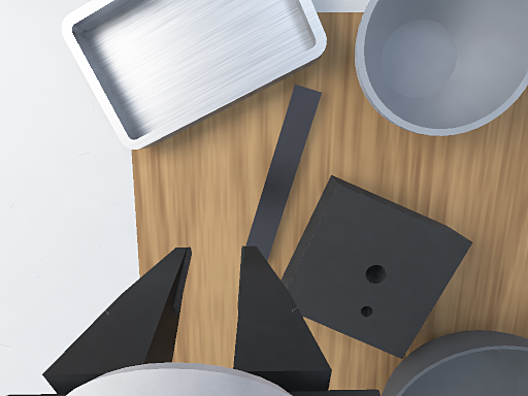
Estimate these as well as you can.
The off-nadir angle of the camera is 13°.
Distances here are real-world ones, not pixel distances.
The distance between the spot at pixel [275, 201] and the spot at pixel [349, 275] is 8.0 centimeters.
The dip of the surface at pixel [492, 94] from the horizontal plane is 75°.
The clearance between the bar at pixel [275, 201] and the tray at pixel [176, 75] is 0.7 centimeters.
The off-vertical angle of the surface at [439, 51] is 90°.
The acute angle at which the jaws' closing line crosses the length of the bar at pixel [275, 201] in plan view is 72°.
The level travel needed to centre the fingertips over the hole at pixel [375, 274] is 10.8 centimeters.
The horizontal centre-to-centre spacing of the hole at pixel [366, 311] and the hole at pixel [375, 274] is 3.0 centimeters.
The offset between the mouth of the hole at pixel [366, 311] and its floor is 1.3 centimeters.
